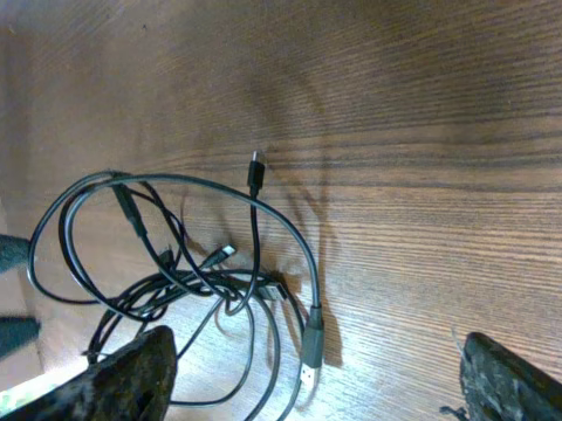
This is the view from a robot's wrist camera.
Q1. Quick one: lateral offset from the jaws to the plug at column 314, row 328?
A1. Left: 0.6 centimeters.

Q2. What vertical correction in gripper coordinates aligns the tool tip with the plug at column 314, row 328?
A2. Down: 9.5 centimeters.

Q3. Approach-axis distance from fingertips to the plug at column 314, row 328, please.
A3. 11.4 centimeters.

